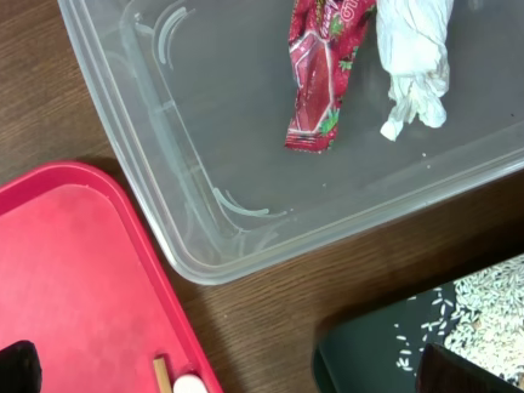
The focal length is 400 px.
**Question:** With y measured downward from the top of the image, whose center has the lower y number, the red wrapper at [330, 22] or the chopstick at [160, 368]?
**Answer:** the red wrapper

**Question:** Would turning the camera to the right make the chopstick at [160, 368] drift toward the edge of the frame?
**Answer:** yes

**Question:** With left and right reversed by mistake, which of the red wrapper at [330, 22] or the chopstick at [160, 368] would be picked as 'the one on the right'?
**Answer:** the chopstick

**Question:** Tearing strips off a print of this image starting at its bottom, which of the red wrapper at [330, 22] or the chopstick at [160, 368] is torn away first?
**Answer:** the chopstick

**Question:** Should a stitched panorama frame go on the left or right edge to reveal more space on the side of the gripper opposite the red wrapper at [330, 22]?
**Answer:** left

